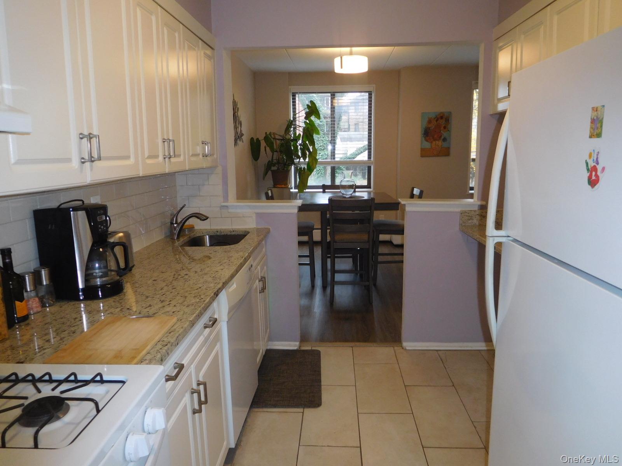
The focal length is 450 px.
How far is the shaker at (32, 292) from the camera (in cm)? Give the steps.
Edges: (26, 271), (35, 313)
True size ~ 14.6 cm
Size in pixels = sqrt((35 - 26)**2 + (313 - 271)**2) = 43 px
Depth = focal length * true size / size in pixels = 450 * 14.6 / 43 = 152.8 cm
